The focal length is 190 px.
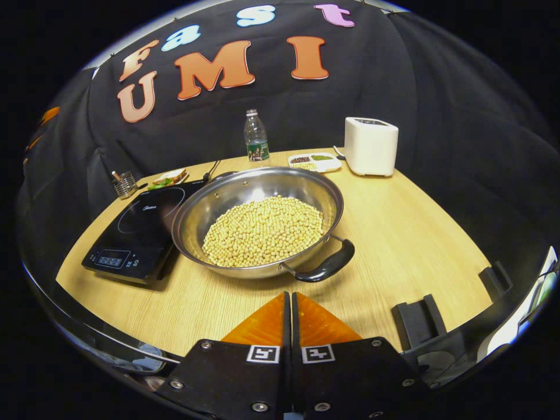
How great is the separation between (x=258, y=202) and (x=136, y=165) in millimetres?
834

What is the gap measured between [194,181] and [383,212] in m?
0.433

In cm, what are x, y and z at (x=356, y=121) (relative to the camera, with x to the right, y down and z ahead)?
(18.8, -25.5, 39.1)

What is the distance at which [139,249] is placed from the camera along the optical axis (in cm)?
23.4

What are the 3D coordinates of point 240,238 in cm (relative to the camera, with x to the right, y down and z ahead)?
(-6.0, 4.9, 27.2)

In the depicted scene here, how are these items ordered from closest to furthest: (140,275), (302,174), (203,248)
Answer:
(140,275)
(203,248)
(302,174)

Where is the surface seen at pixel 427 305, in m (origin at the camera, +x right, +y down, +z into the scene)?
(0.158, 0.116, 0.125)

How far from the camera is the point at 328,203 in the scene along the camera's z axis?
0.877 ft

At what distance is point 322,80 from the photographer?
548 millimetres

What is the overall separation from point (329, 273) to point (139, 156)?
3.270 feet

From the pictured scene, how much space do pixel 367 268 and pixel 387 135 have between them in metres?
0.339

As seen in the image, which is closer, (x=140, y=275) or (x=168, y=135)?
(x=140, y=275)

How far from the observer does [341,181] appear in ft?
1.380

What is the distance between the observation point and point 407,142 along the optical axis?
25.81 inches

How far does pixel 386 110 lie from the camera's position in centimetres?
59.2

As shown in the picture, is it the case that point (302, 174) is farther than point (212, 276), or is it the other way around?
point (302, 174)

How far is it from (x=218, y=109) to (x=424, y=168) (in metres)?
0.931

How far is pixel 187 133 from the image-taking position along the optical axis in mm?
660

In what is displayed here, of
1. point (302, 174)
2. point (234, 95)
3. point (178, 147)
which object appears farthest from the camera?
point (178, 147)

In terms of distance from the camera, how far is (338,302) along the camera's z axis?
17.4 cm

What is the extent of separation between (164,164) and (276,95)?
0.609 meters

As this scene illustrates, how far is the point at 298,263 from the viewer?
0.191 metres

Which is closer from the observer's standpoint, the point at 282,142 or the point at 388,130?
the point at 388,130
